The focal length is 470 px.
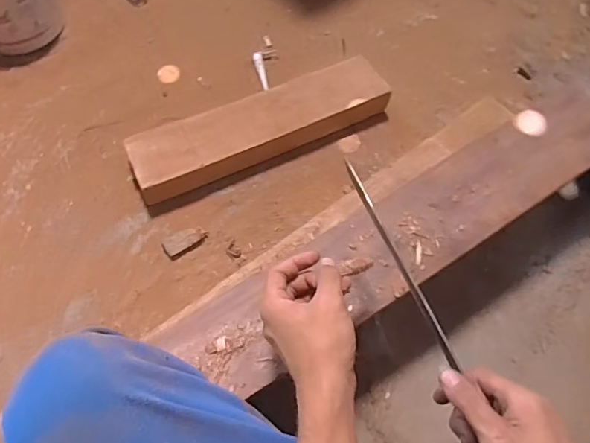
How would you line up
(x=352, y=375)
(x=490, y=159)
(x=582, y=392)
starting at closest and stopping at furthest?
(x=352, y=375)
(x=490, y=159)
(x=582, y=392)

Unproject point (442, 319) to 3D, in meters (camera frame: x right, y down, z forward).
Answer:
(0.220, 0.151, 0.772)

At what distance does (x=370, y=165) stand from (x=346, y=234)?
0.334 meters

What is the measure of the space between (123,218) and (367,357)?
455 millimetres

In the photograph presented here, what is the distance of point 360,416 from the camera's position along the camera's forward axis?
69.6 cm

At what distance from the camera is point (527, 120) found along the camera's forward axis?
2.313 feet

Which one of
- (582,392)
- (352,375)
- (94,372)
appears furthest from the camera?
(582,392)

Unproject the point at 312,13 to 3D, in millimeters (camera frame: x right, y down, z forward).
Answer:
(29, -452, 1054)

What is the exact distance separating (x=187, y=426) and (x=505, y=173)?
530mm

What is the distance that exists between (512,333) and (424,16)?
67.5 cm

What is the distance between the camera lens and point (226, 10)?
1.020 metres

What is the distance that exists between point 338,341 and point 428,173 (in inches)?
13.50

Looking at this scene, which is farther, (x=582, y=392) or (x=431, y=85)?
(x=431, y=85)

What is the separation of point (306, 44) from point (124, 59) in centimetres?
37.5

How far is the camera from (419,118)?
0.956m

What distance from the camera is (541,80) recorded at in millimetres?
1030

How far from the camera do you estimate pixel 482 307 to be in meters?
0.792

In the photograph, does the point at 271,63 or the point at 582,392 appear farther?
the point at 271,63

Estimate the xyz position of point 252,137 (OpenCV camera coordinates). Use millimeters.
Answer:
(-76, -140, 791)

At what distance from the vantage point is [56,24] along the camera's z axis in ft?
3.048

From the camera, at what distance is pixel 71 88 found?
0.901 metres

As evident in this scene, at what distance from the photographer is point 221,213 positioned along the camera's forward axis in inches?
31.20
